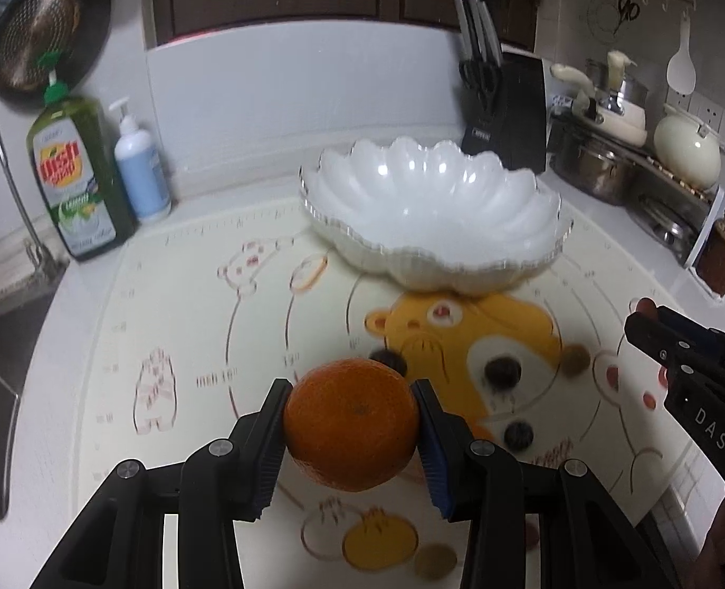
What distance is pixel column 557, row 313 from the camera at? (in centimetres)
27.6 cm

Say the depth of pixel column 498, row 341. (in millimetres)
252 mm

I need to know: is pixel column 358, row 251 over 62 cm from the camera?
No

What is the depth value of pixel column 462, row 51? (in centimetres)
43.7 cm

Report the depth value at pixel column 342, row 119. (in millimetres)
470 mm

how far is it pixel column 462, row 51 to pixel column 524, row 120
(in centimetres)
16.5 cm

